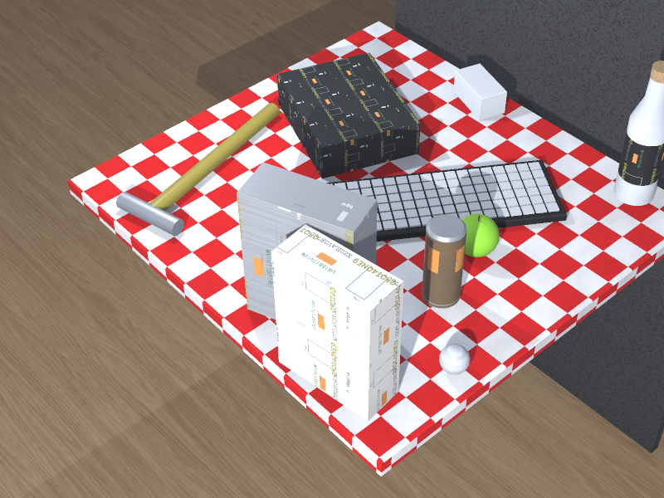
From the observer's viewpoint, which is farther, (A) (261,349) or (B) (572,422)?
(B) (572,422)

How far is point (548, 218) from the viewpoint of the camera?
1648 mm

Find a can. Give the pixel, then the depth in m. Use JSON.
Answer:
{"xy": [443, 261], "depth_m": 1.466}

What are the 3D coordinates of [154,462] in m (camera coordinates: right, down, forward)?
(-0.339, 0.409, 2.136)

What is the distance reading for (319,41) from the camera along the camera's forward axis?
315.1 centimetres

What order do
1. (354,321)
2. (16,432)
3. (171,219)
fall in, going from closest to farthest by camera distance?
1. (354,321)
2. (171,219)
3. (16,432)

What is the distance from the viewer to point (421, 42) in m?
2.072

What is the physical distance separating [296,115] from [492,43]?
1.282 feet

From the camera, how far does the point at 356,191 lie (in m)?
1.686

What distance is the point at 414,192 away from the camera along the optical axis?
5.521 feet

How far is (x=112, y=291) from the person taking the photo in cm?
246.1

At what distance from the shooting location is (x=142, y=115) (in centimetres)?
291.4

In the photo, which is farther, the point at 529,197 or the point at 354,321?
the point at 529,197

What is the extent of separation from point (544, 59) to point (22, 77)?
5.562 feet

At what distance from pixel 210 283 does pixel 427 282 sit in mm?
308

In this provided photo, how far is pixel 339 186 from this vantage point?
66.70 inches

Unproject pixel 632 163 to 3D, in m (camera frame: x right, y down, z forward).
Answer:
(0.440, -0.124, 1.632)

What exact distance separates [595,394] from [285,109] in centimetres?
85.7
